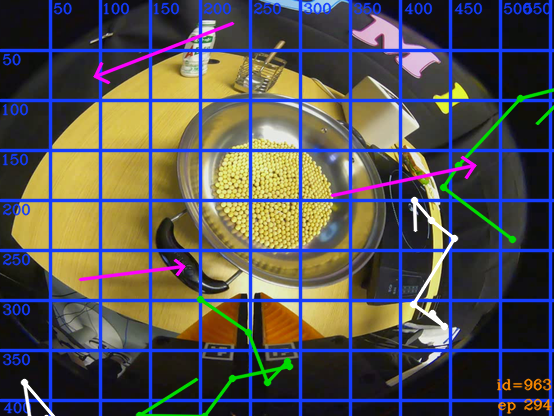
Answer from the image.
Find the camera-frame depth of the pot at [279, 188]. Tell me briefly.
Roughly 24.2 centimetres from the viewpoint.
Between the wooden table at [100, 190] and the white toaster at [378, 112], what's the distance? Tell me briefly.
Straight line: 52.2 centimetres.
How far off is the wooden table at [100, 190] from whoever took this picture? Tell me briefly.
Somewhere near 15.4 centimetres.
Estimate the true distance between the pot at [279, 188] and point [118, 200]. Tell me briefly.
Somewhere around 21.1 centimetres.
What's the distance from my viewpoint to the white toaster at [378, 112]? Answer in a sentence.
The white toaster at [378, 112] sits about 31.0 centimetres away.
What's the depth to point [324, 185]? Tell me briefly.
Around 27.4 centimetres.
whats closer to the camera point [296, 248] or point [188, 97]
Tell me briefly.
Closer: point [296, 248]
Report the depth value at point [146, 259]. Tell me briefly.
16.0 centimetres.
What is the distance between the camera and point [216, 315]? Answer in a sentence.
It's 9.4 centimetres away.
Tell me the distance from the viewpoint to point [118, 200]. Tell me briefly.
Looks like 16.4 centimetres.
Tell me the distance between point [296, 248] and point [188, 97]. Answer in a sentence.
I'd say 35.7 centimetres.
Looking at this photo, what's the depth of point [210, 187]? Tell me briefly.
Roughly 20.4 centimetres.
